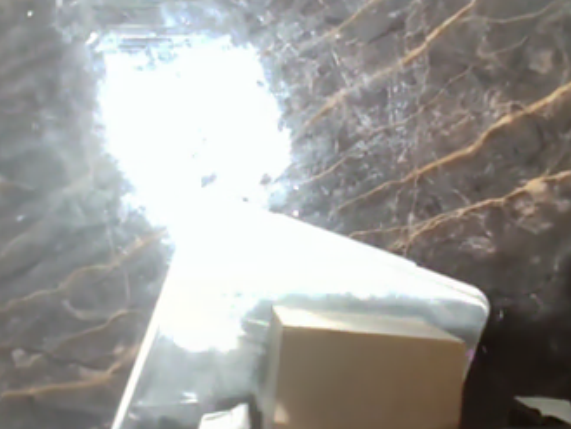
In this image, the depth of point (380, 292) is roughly 266 mm.
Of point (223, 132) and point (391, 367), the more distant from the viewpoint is point (223, 132).
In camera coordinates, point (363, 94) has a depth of 276 mm.
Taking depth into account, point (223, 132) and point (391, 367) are 106 mm apart.
